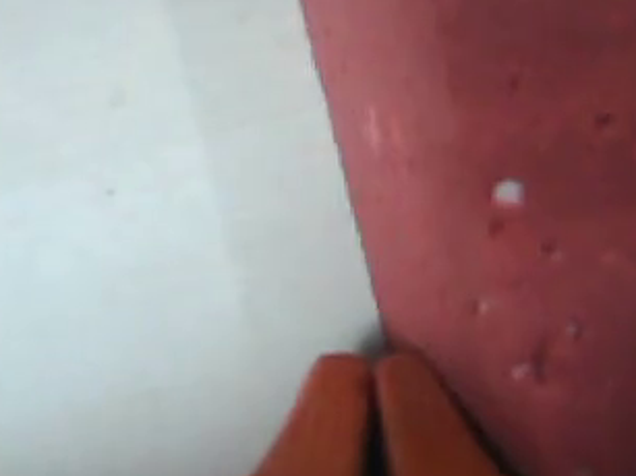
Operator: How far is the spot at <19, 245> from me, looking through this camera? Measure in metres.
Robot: 0.125 m
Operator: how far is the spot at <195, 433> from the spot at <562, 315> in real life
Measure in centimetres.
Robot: 5.7 cm
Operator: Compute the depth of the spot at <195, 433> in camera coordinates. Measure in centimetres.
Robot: 12.9 cm
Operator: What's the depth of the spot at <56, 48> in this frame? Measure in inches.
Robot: 5.0 in
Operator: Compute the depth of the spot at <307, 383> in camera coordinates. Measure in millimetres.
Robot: 108 mm
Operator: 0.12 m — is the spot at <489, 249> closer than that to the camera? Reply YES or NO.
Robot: YES
